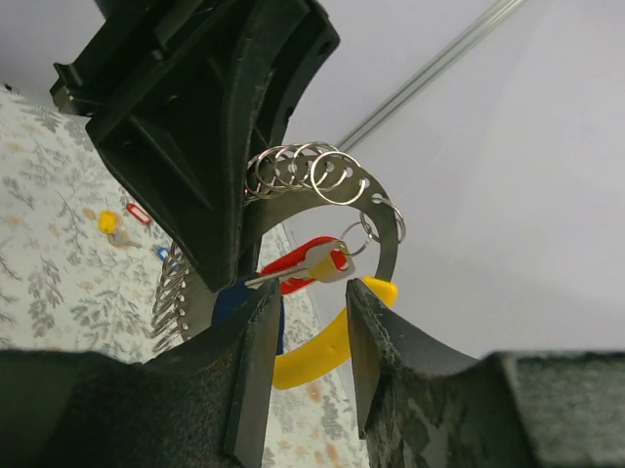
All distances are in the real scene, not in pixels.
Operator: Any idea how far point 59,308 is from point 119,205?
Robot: roughly 22.4 cm
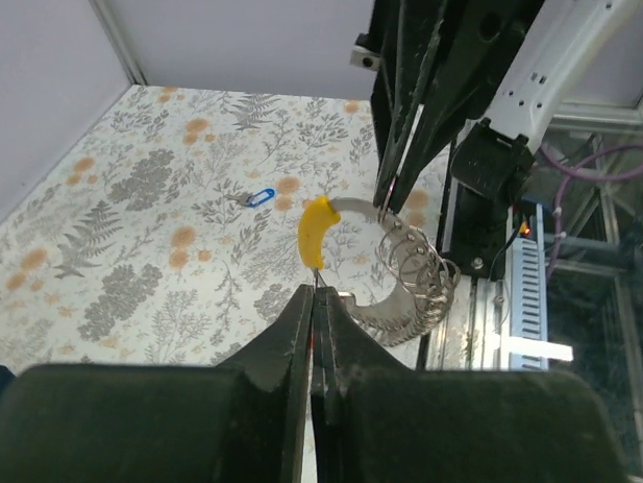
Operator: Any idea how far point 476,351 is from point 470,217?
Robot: roughly 18.0 cm
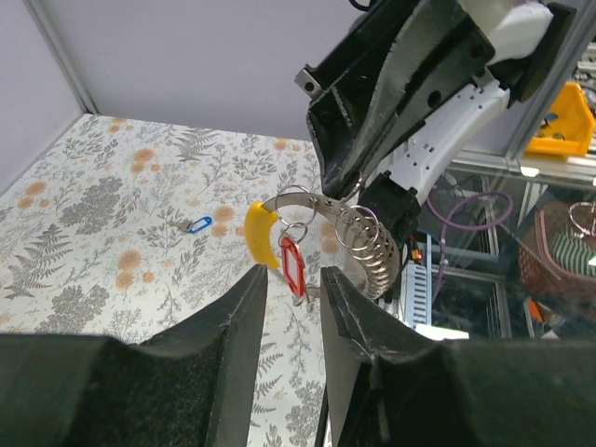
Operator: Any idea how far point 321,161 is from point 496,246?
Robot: roughly 89.3 cm
